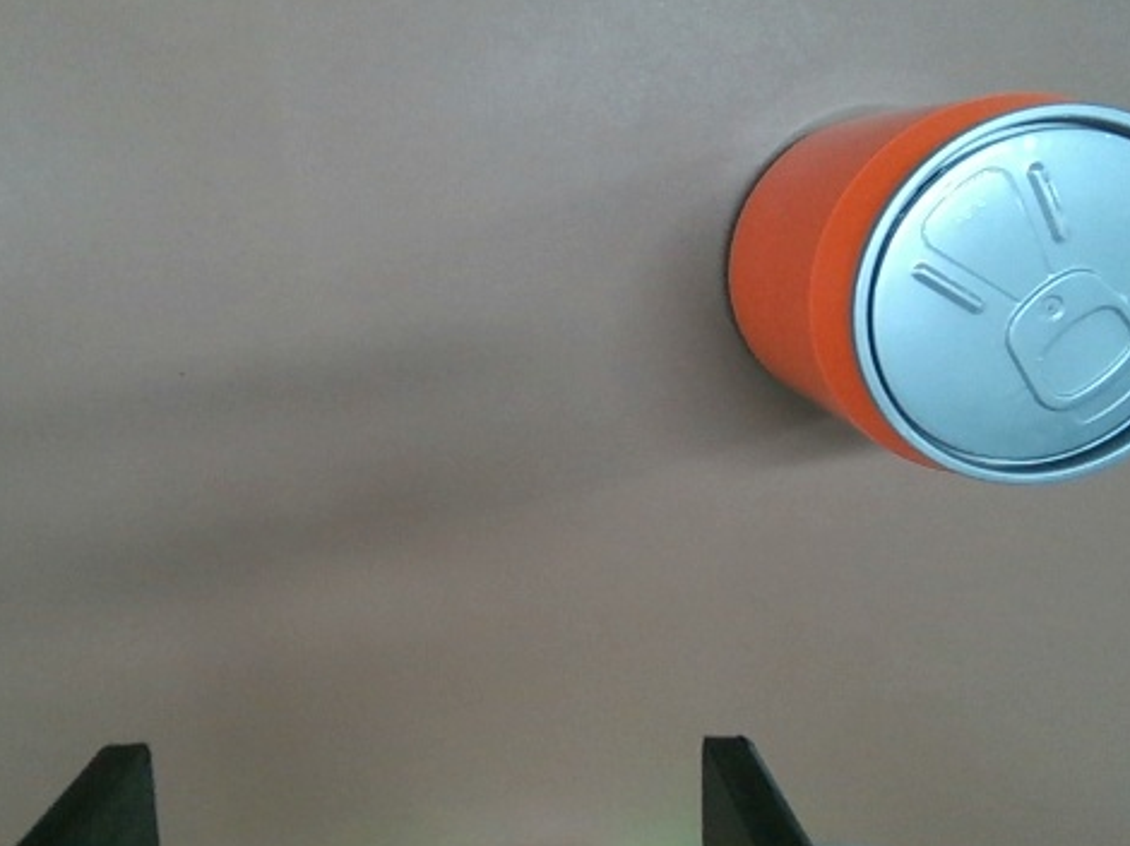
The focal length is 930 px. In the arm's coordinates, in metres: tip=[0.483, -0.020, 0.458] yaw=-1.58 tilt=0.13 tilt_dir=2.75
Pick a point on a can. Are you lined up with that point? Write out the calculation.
Can: at (996, 279)
Going straight down, the gripper lands at: (500, 345)
Gap right in the picture ≈ 0.218 m
Gap up in the picture ≈ 0.059 m
Picture right, in the arm's axes = (cos(yaw), sin(yaw)) = (cos(-1.58), sin(-1.58)) = (-0.009, -1.000)
Picture up, in the arm's axes = (-sin(yaw), cos(yaw)) = (1.000, -0.009)
Move = gap right × picture right + gap up × picture up = 0.218 × (-0.009, -1.000) + 0.059 × (1.000, -0.009) = (0.057, -0.219) m
Target = tip + move = (0.483, -0.020) + (0.057, -0.219) = (0.540, -0.239) m
Distance to move = √(0.057² + (-0.219)²) = 0.226 m
Lined up (within 0.02 m)? 0.226 ≥ 0.02, so no
